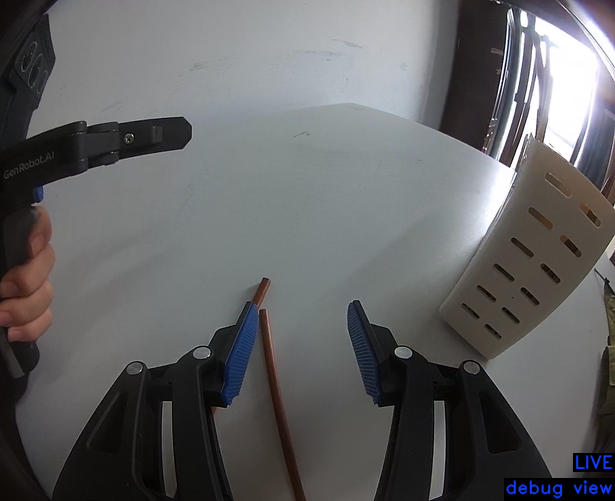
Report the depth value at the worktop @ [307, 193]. The worktop @ [307, 193] sits 34.1 cm from the camera.
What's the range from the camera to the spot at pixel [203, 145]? By my estimate, the spot at pixel [203, 145] is 49.8 cm from the camera.
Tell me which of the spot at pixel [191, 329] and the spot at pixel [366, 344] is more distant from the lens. Looking at the spot at pixel [191, 329] and the spot at pixel [366, 344], the one further back is the spot at pixel [191, 329].
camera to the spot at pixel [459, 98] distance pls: The depth of the spot at pixel [459, 98] is 133.8 cm.
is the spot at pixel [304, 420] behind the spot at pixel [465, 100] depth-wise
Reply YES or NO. NO.
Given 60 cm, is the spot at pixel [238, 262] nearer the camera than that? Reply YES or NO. YES.
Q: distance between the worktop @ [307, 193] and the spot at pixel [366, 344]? The distance of the worktop @ [307, 193] from the spot at pixel [366, 344] is about 28.5 cm.
